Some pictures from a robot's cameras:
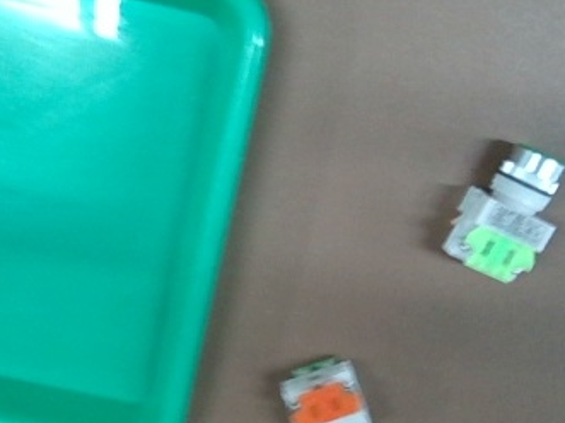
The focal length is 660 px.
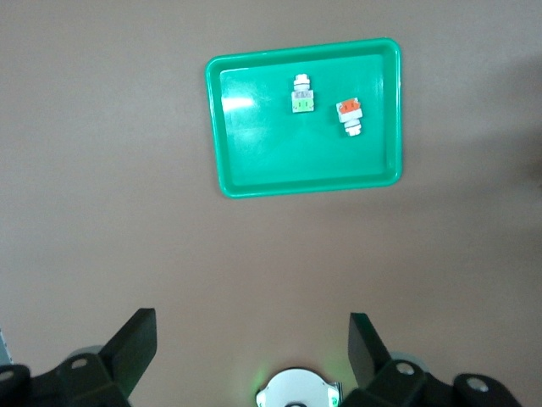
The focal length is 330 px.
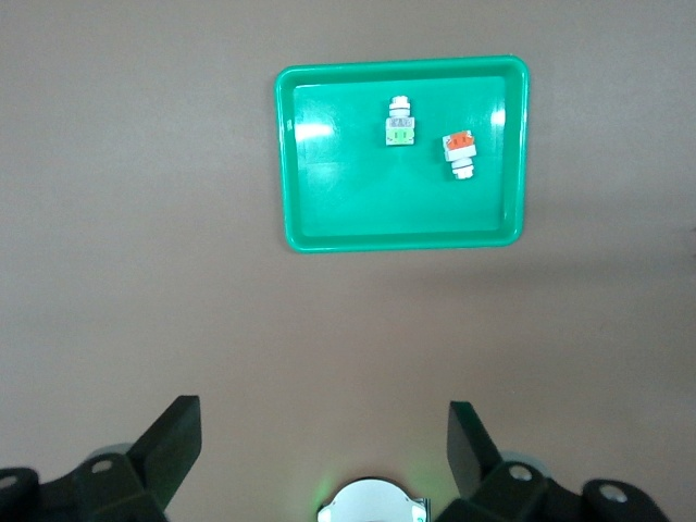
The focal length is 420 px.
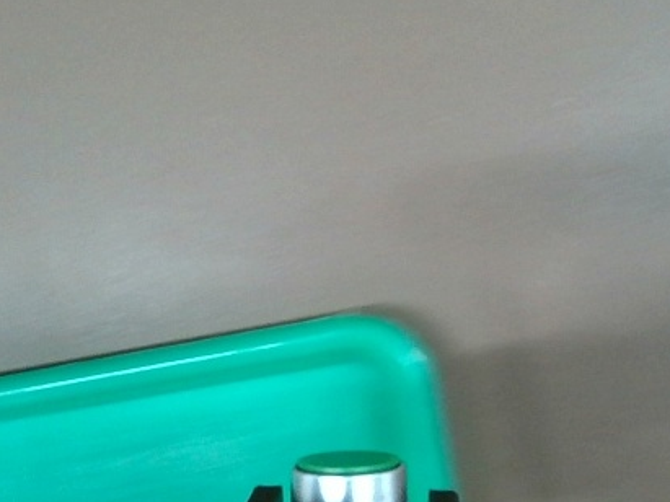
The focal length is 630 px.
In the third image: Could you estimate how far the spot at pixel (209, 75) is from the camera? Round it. Approx. 58 centimetres
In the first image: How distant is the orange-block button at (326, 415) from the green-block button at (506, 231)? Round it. Approx. 13 centimetres
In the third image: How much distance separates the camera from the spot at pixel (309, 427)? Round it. Approx. 70 centimetres
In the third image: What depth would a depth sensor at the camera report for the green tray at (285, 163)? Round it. Approx. 59 centimetres
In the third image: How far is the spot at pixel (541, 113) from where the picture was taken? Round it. Approx. 58 centimetres
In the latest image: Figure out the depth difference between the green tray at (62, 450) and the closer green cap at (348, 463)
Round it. Approx. 13 centimetres
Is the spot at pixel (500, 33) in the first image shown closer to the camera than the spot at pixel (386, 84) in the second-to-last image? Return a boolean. True
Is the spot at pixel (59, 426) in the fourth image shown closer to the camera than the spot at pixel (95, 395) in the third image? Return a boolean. True
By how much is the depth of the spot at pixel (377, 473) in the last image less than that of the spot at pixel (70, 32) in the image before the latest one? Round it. 44 centimetres
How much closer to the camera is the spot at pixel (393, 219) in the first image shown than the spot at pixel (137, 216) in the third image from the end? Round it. 32 centimetres
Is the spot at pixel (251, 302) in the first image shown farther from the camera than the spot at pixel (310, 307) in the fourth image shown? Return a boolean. True
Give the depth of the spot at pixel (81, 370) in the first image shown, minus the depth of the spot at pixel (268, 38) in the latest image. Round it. 10 centimetres
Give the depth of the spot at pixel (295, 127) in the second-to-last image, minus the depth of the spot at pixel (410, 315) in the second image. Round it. -10 centimetres
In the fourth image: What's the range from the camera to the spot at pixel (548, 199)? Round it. Approx. 24 centimetres
